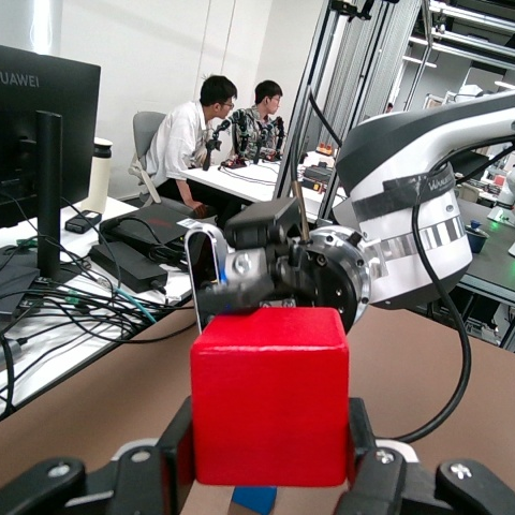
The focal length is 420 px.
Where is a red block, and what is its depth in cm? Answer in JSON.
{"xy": [268, 367], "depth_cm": 12.7}
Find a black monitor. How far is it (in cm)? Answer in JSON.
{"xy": [3, 85], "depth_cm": 70.8}
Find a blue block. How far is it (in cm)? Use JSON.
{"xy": [254, 498], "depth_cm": 50.8}
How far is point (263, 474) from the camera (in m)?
0.13
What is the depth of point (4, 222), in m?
0.80
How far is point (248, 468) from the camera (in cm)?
13.2
